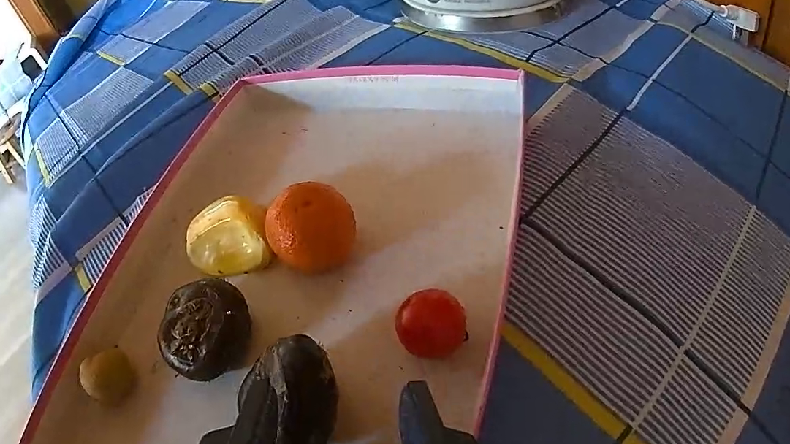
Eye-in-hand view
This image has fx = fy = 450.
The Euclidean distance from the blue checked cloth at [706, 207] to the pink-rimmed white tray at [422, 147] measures 0.160 meters.
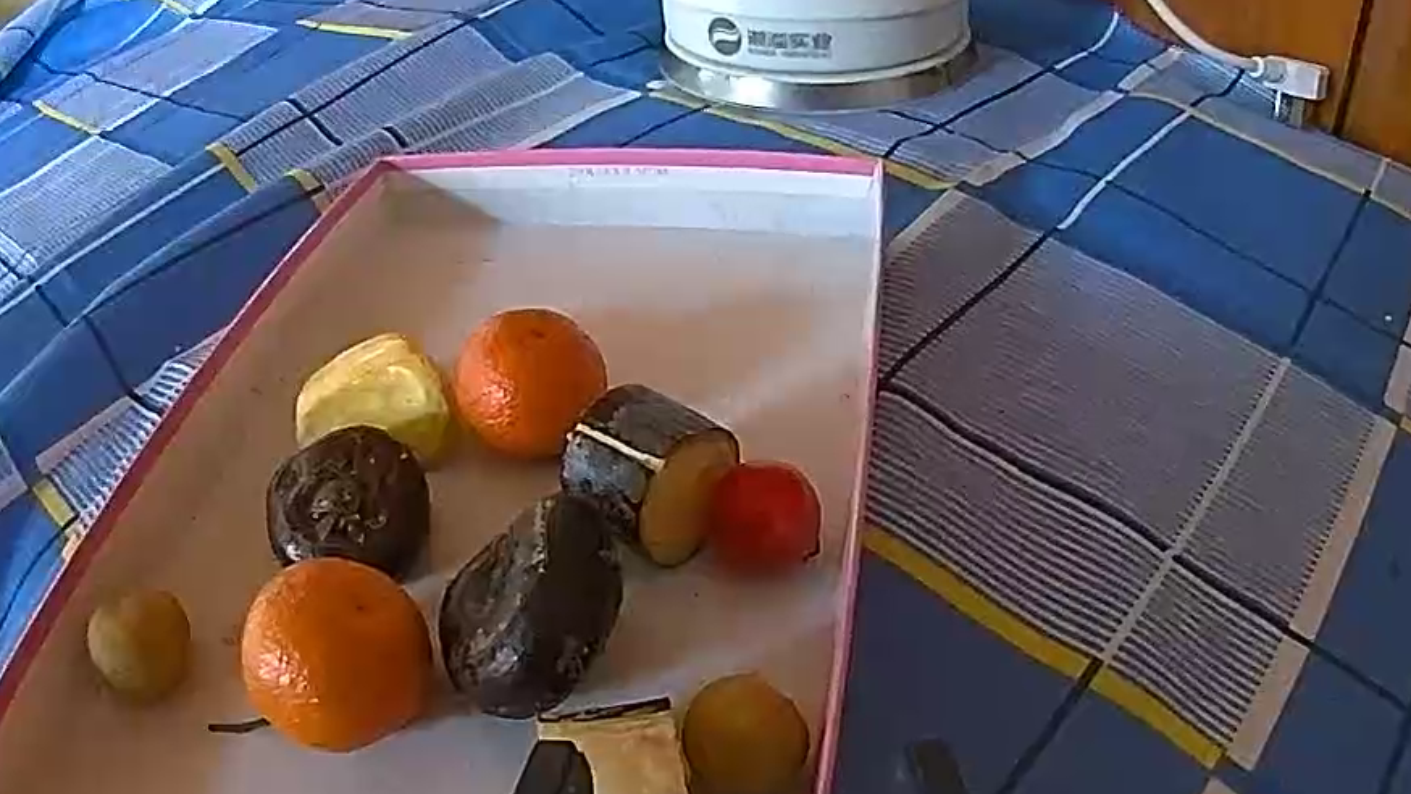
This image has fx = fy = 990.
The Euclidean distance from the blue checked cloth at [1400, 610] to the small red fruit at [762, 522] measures 0.175 meters.
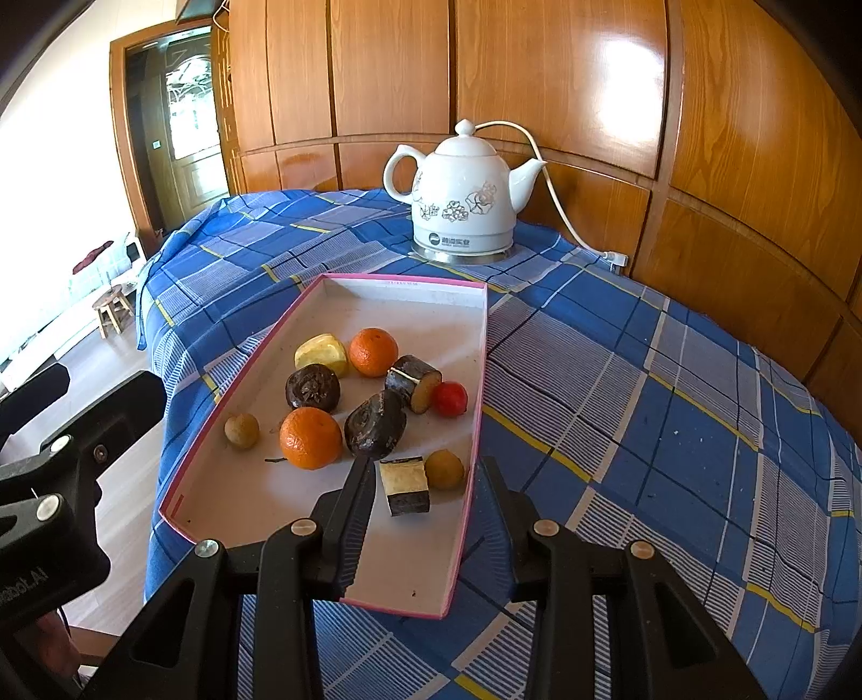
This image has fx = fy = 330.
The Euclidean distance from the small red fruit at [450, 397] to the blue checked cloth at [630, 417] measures 0.162 meters.
